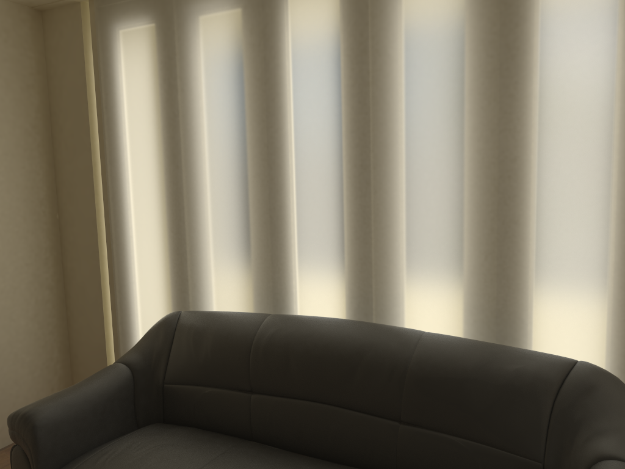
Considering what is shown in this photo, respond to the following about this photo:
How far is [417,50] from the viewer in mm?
2277

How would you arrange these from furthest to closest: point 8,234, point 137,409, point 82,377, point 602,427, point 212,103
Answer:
point 82,377, point 8,234, point 212,103, point 137,409, point 602,427

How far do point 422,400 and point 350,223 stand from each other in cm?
87

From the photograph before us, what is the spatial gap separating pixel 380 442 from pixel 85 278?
224 centimetres

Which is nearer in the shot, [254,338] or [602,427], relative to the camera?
[602,427]

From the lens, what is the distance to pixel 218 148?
2809 mm

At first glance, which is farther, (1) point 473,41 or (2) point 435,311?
(2) point 435,311

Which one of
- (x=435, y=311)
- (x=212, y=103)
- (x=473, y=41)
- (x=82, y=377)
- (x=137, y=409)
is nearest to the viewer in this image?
(x=473, y=41)

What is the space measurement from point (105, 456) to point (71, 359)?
1.59 meters

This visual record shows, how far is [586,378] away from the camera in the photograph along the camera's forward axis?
73.9 inches

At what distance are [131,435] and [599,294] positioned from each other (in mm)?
2018

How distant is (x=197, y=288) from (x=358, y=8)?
1654mm

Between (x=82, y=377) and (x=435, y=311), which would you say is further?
(x=82, y=377)

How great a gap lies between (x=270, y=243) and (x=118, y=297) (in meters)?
1.16

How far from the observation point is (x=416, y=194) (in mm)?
2351

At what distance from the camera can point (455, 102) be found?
223 cm

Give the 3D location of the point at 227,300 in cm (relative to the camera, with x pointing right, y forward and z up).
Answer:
(-46, 290, -35)

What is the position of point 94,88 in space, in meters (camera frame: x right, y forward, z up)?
(-1.32, 3.28, 0.88)

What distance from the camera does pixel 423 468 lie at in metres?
1.99

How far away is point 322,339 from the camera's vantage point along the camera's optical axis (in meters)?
2.26

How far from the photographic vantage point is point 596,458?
5.55 feet

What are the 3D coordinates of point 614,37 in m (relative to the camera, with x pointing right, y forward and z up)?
(1.09, 1.95, 0.71)

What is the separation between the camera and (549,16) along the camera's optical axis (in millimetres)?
2033
